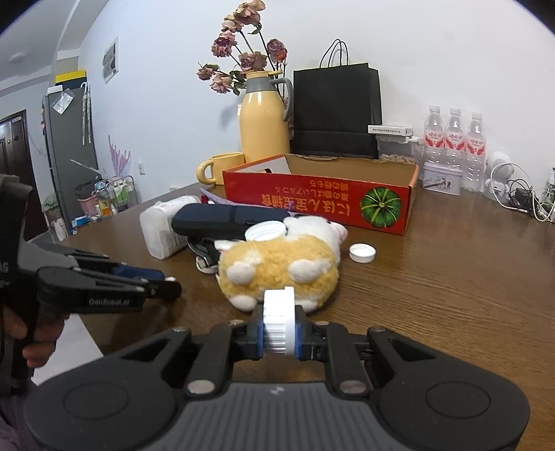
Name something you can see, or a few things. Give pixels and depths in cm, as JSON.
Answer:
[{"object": "plush toy", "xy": [278, 264], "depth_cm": 20.0}, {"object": "ribbed white cap", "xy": [278, 321], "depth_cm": 10.7}]

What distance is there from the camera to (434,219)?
1.252ft

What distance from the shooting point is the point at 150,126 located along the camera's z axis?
1.36 metres

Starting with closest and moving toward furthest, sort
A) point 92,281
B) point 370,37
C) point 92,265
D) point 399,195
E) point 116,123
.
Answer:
point 92,281 < point 92,265 < point 399,195 < point 370,37 < point 116,123

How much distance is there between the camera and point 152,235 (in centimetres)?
30.5

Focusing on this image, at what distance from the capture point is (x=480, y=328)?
0.552 ft

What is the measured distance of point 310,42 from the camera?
0.66 m

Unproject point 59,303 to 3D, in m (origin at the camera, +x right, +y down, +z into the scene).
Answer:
(-0.138, 0.034, 0.117)

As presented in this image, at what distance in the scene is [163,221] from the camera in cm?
29.9

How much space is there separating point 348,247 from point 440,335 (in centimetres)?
16.6

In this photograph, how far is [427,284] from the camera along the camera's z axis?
233mm

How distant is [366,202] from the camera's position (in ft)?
1.10

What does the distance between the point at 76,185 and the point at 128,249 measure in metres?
2.71

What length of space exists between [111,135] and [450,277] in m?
2.49

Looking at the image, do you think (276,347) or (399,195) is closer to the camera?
(276,347)

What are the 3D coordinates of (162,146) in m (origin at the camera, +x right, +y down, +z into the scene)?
(-0.699, -0.626, 1.361)

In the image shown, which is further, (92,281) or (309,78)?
(309,78)

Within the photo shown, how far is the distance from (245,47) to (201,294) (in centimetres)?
100.5
